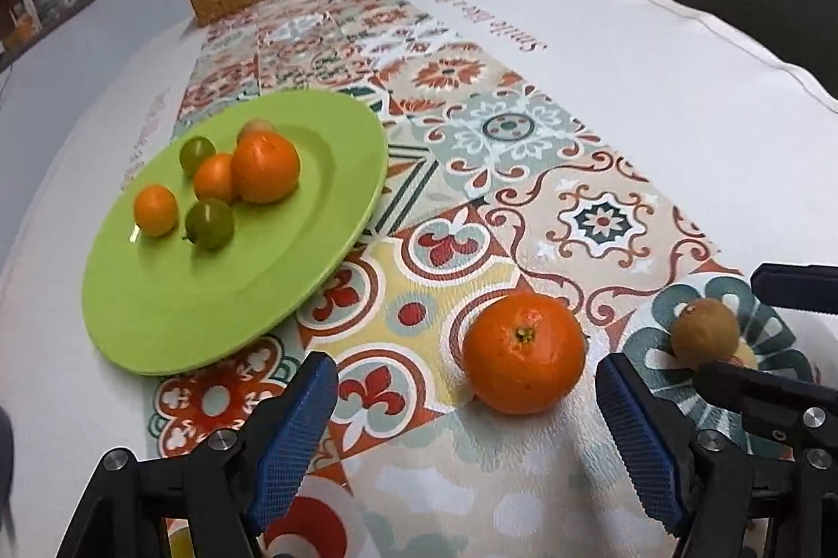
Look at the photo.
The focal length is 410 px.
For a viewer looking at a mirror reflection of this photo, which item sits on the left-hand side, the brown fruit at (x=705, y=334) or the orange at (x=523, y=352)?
the brown fruit
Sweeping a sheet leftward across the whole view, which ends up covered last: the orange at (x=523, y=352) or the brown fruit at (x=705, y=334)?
the orange
